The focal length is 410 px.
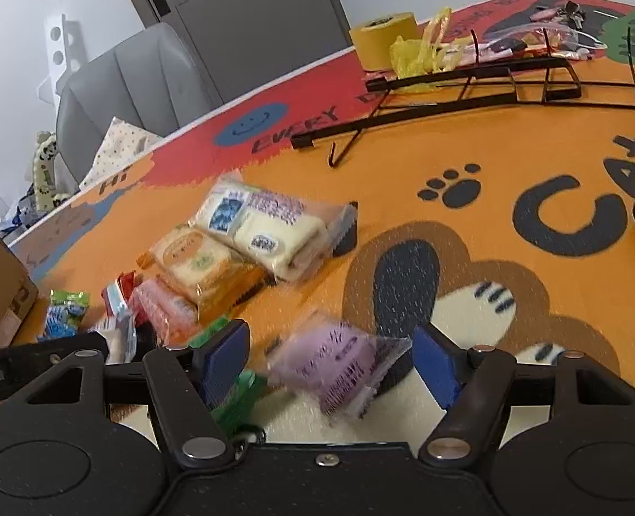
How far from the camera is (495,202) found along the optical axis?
0.759 ft

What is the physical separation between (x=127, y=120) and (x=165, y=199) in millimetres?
803

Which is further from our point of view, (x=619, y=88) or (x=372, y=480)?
(x=619, y=88)

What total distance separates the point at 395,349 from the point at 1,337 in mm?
365

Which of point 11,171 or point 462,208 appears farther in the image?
point 11,171

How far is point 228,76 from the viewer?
1865mm

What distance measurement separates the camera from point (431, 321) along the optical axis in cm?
19.3

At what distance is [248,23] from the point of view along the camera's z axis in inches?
68.20

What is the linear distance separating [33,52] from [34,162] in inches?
23.22

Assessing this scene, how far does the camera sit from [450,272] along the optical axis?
0.208m

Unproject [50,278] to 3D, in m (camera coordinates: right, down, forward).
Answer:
(-0.297, 0.028, 0.396)

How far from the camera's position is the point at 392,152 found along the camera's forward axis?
1.021ft

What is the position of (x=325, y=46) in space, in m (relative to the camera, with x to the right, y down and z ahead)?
(0.038, -1.053, 1.898)

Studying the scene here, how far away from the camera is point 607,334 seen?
147 mm

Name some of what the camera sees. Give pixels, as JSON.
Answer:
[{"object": "purple snack packet", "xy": [335, 355]}, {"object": "green packet", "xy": [238, 396]}]

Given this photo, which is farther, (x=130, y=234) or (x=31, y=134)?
(x=31, y=134)

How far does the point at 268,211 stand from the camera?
9.94 inches

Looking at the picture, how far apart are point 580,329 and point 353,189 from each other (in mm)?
185
